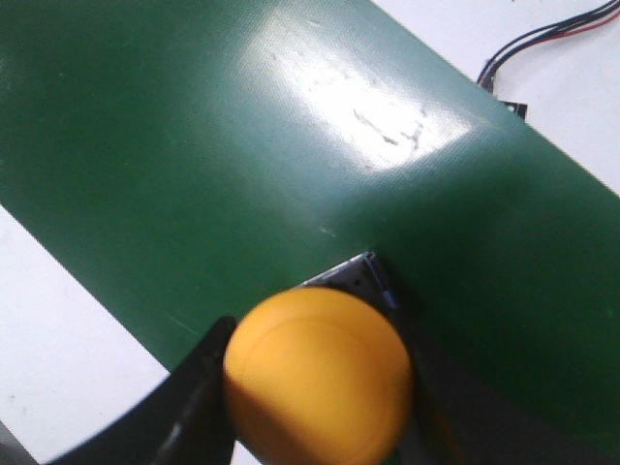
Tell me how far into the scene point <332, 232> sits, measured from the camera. 16.7 cm.
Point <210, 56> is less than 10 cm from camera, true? No.
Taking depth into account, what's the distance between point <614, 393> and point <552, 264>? 4.5 cm.
